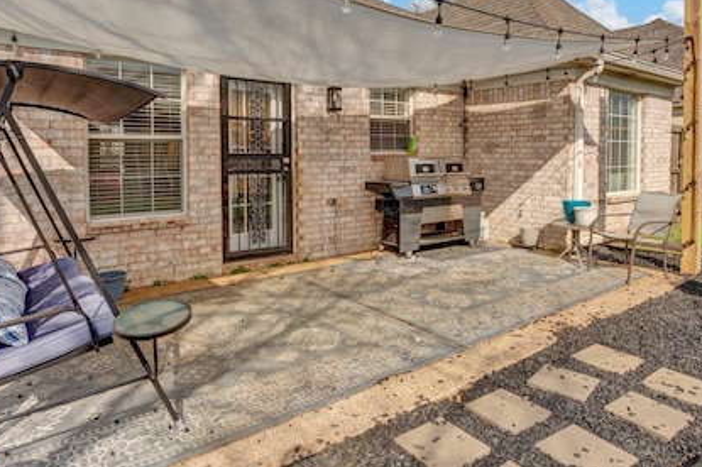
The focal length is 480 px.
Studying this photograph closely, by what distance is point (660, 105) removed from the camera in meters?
8.41

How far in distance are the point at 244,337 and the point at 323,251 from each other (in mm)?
2912

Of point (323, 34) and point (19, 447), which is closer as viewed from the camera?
point (19, 447)

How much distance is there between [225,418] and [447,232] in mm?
5186

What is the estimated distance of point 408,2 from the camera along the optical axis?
2133 cm

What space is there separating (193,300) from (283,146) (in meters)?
2.43

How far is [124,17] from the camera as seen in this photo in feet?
10.6

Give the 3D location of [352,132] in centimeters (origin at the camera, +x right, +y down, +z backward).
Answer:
(2, -148, -685)

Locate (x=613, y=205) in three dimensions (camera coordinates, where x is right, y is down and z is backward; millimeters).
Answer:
(4272, -478, -7717)

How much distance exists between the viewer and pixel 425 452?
8.24 feet

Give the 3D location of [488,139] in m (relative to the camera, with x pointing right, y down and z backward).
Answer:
(2.31, -1.60, -7.91)

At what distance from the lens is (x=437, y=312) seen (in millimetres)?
4580

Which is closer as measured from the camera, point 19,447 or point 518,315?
point 19,447

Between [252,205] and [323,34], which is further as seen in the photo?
[252,205]

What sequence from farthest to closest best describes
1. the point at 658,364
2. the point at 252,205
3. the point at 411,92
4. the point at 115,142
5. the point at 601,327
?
the point at 411,92
the point at 252,205
the point at 115,142
the point at 601,327
the point at 658,364

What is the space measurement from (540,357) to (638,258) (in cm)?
416

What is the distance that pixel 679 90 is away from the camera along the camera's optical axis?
1206cm

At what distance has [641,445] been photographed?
2569 mm

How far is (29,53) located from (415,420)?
492 centimetres

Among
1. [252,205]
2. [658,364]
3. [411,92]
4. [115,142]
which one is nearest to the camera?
[658,364]

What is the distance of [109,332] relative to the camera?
9.17 feet

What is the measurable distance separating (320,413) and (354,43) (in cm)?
296

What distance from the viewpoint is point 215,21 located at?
336 centimetres
